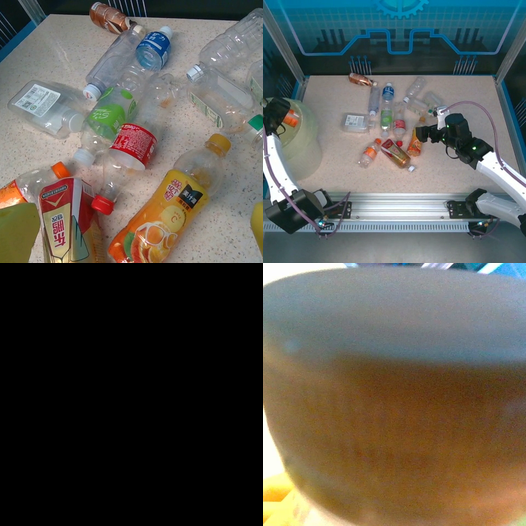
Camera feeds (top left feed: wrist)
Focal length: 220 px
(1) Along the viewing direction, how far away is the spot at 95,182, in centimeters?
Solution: It's about 35.1 centimeters away.
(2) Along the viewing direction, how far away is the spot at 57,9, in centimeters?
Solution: It's about 73.3 centimeters away.
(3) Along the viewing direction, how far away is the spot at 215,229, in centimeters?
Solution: It's about 26.7 centimeters away.
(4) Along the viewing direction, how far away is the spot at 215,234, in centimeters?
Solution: It's about 26.4 centimeters away.
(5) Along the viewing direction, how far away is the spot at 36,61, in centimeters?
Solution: It's about 60.5 centimeters away.
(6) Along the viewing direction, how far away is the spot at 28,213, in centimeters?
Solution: It's about 8.7 centimeters away.
